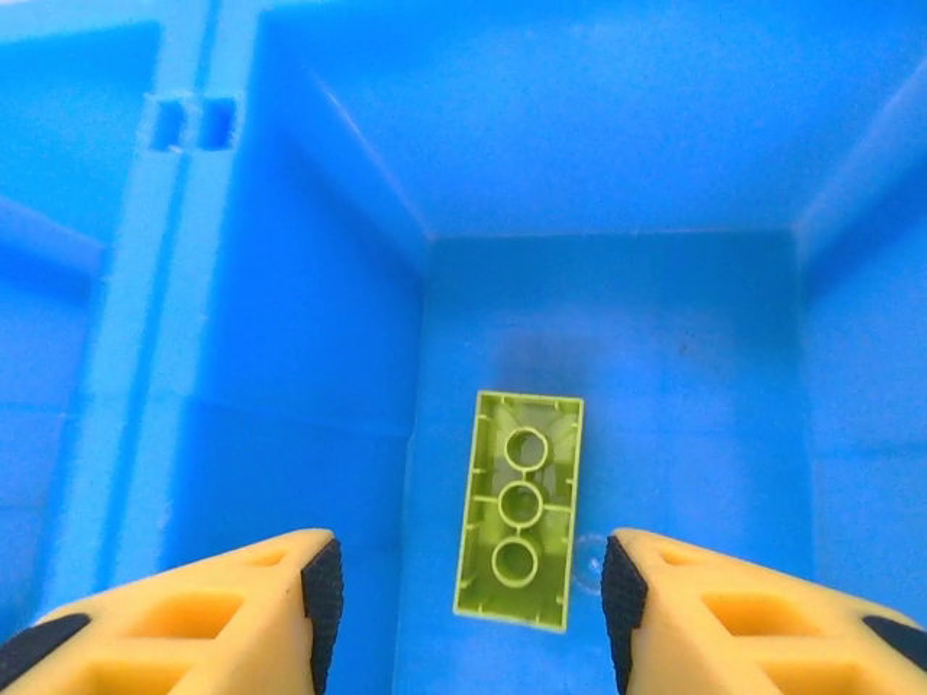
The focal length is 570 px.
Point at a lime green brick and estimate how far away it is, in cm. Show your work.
Position in the image: (519, 514)
Edge pixels: (509, 620), (529, 395)
Apparent span = √((529 - 509)² + (620 - 395)²) = 226 px
True span ≈ 6.2 cm
Distance from the camera = focal length × true span / apparent span = 570 × 6.2 / 226 = 15.6 cm
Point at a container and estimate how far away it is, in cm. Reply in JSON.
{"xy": [297, 225], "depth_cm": 12.4}
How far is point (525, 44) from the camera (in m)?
0.113
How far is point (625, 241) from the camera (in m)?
0.195
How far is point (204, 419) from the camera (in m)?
0.097
